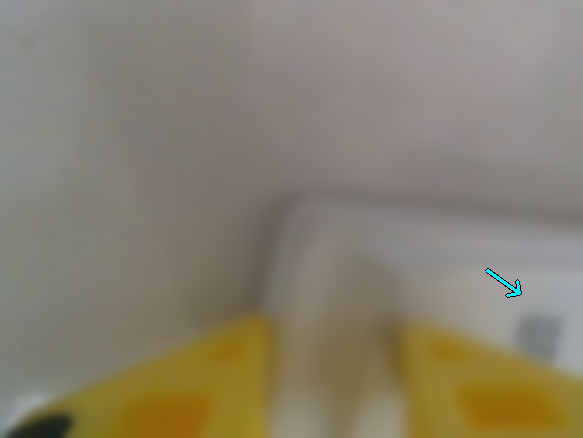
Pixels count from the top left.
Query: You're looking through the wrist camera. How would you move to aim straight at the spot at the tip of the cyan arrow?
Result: The move is 3.1 cm to the right and 0.4 cm up.
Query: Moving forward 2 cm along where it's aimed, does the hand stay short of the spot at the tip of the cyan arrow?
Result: nope
